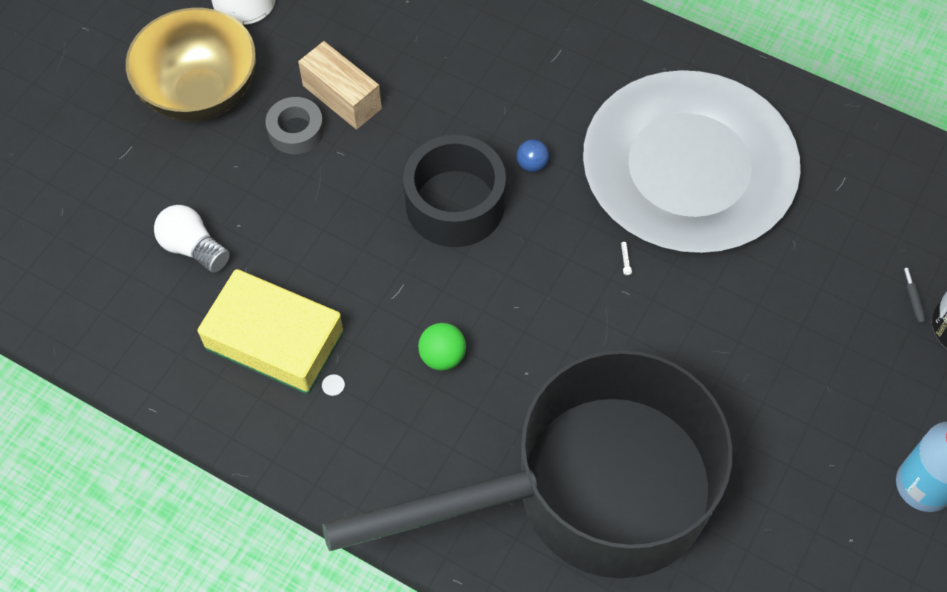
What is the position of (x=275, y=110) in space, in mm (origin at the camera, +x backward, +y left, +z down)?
(-1317, 196, -184)

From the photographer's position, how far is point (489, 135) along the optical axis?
4.349 feet

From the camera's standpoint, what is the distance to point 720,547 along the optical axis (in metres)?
1.13

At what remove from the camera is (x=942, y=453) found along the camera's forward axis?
3.505ft

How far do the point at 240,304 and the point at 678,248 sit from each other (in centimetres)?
41.0

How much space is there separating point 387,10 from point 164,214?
34.0cm

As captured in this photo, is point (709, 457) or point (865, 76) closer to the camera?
point (709, 457)

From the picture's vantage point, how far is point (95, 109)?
1.34m

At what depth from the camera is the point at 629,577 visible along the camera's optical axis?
1.12m

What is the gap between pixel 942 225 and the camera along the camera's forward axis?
4.187 feet

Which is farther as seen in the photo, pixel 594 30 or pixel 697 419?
pixel 594 30

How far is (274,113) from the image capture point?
4.316 feet

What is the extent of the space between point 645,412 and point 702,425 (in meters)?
0.07

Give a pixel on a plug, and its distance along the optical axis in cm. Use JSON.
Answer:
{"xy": [914, 298], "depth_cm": 123.0}

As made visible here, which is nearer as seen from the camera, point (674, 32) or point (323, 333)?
point (323, 333)

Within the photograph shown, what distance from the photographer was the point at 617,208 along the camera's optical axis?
1.27 meters

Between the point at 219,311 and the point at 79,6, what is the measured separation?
427 mm

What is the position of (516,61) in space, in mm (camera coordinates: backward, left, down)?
(-1368, -44, -242)
